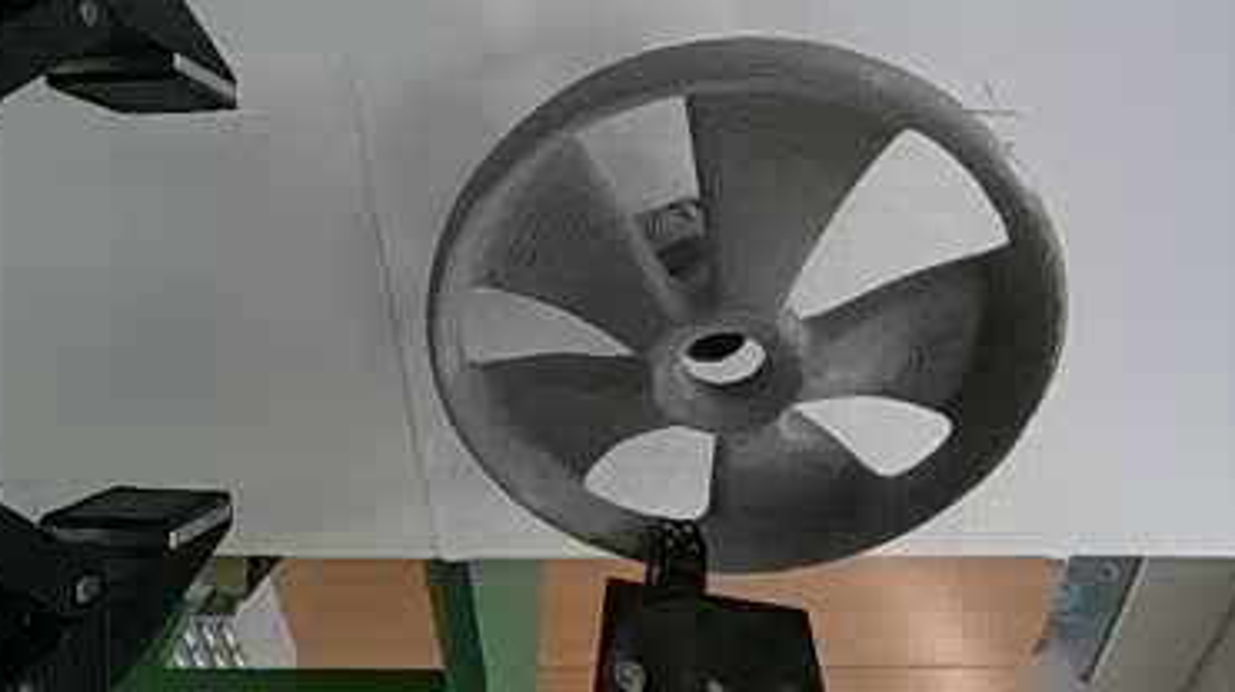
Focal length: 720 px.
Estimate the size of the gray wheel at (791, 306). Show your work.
Actual size ≈ 26.6 cm
Edge pixels: (431, 306), (1063, 306)
Size in the image = 1063 − 431 = 632 px
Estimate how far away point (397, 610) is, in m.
1.260
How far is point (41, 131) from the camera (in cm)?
44.6
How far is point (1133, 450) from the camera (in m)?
0.514
